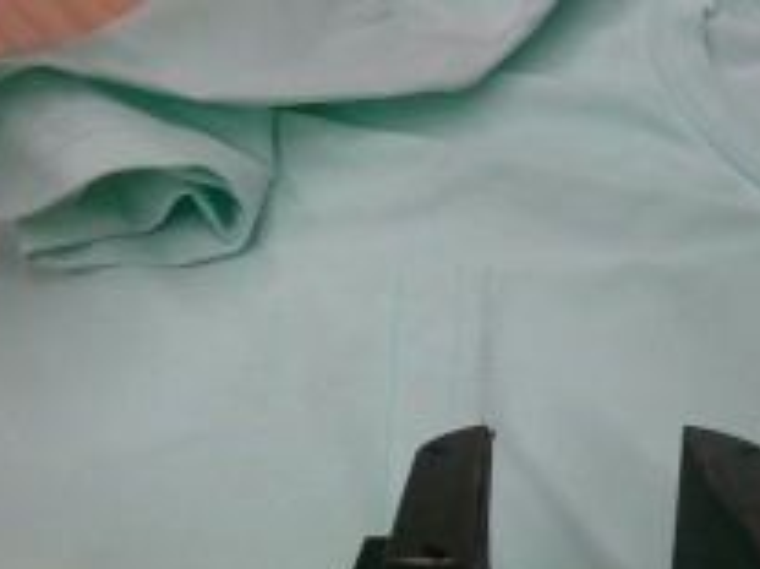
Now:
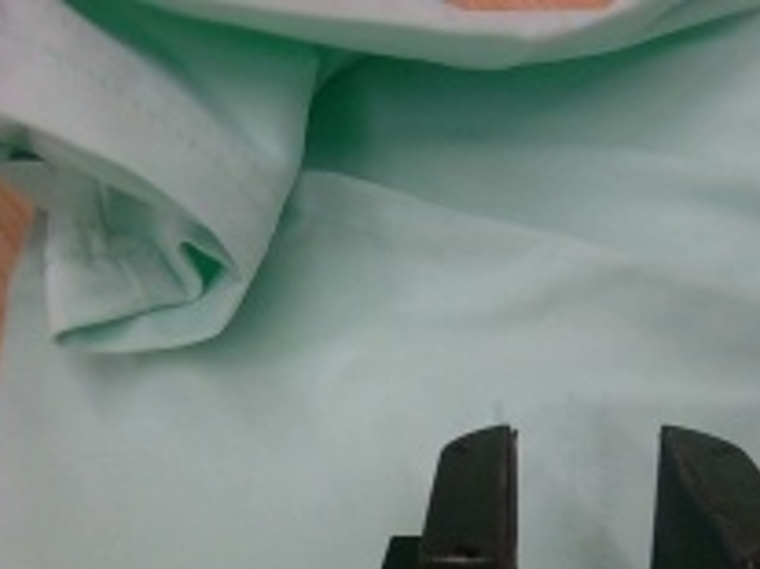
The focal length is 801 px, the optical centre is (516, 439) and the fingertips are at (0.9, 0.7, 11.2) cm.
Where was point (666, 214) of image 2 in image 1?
[547, 123]
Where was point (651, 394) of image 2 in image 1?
[530, 265]
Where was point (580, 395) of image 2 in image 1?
[467, 268]
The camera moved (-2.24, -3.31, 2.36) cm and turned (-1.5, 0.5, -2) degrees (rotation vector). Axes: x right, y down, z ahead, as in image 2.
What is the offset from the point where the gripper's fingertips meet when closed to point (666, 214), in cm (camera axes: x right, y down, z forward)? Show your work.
Same point in image 1: (547, 123)
Lens distortion: small
With the camera's turn undone = (547, 123) rotated by (1.5, -0.5, 2) degrees = (552, 100)
Parallax in x = 552 - 666 = -114 px
Pixels from centre = 552 - 516 = 36 px
Depth = (focal length * move right - pixels from centre * move ahead) / parallax = (801 * (-2.24) - 36 * 2.36) / (-114) = (-1794.24 - 84.96) / (-114) = -1879.2 / (-114) = 16.5 cm
Right of the camera = (x - centre x) * depth / focal length = (666 - 516) * 16.5 / 801 = 3.1 cm
Down from the camera = (y - centre y) * depth / focal length = (214 - 439) * 16.5 / 801 = -4.6 cm
From the fingertips = (right, down, depth) - fingertips = (3.1, -4.6, 16.5) - (0.9, 0.7, 11.2) = (2.2, -5.3, 5.3) cm
Would the fingertips close on that exact spot? no
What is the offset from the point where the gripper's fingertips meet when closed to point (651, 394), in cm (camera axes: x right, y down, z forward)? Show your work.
Same point in image 1: (530, 265)
Lens distortion: small
With the camera's turn undone = (530, 265) rotated by (1.5, -0.5, 2) degrees = (530, 243)
Parallax in y = 243 - 394 = -151 px
Pixels from centre = 243 - 439 = -196 px
Depth = (focal length * move down - pixels from centre * move ahead) / parallax = (801 * (-3.31) - (-196) * 2.36) / (-151) = (-2651.31 - (-462.56)) / (-151) = -2188.75 / (-151) = 14.5 cm
Right of the camera = (x - centre x) * depth / focal length = (651 - 516) * 14.5 / 801 = 2.4 cm
Down from the camera = (y - centre y) * depth / focal length = (394 - 439) * 14.5 / 801 = -0.8 cm
From the fingertips = (right, down, depth) - fingertips = (2.4, -0.8, 14.5) - (0.9, 0.7, 11.2) = (1.5, -1.5, 3.3) cm
Would the fingertips close on that exact spot? no
